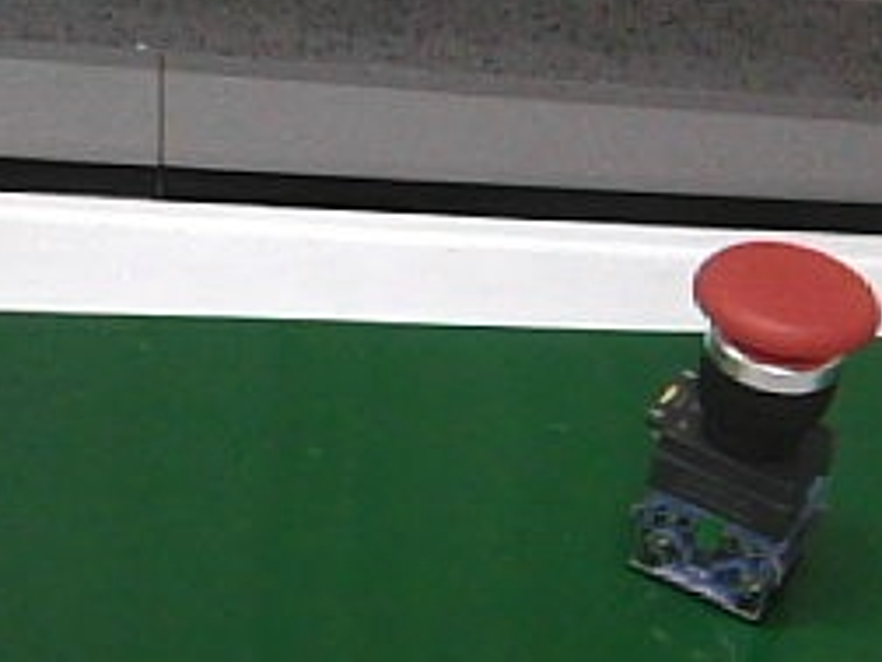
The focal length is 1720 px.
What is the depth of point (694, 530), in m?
0.38
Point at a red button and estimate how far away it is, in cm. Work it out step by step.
Location: (796, 309)
Endpoints: (693, 282), (877, 328)
Apparent size = √((877 − 693)² + (328 − 282)²) = 190 px
True size ≈ 3.9 cm
Depth = focal length × true size ÷ apparent size = 1720 × 3.9 ÷ 190 = 35.3 cm
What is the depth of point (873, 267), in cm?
64.8
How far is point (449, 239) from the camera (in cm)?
62.6
